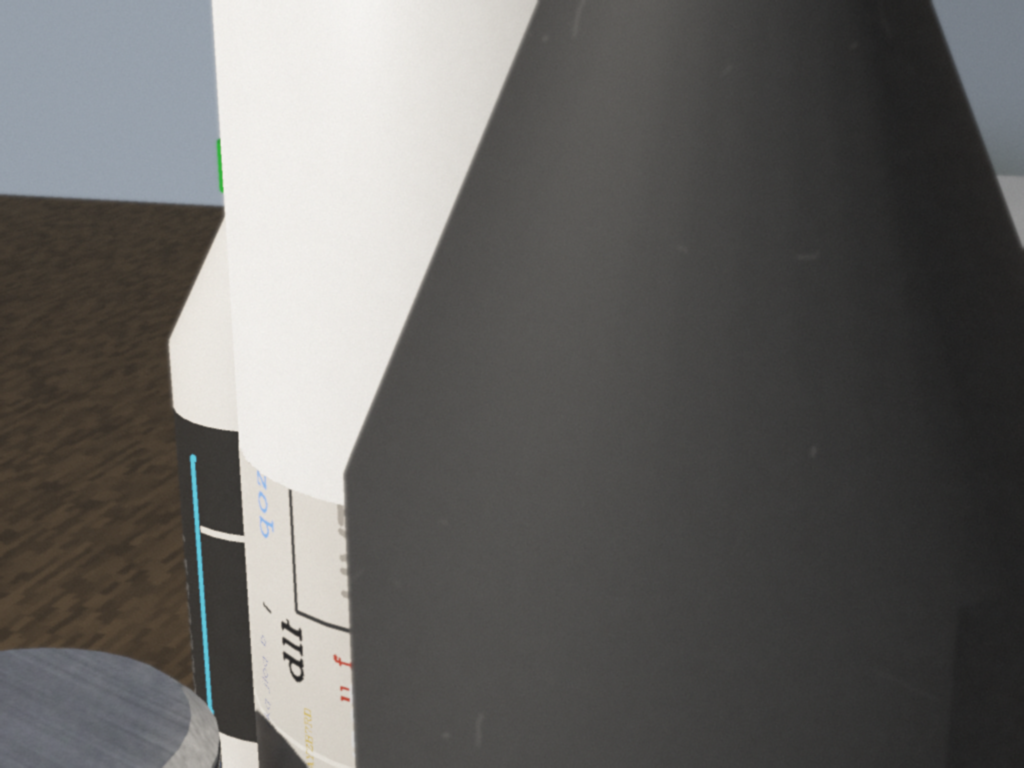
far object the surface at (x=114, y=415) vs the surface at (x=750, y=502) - The surface at (x=114, y=415)
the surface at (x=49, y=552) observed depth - 2.629 meters
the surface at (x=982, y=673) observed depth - 0.137 meters
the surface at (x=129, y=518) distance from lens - 2.767 meters
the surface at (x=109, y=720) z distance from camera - 0.248 meters
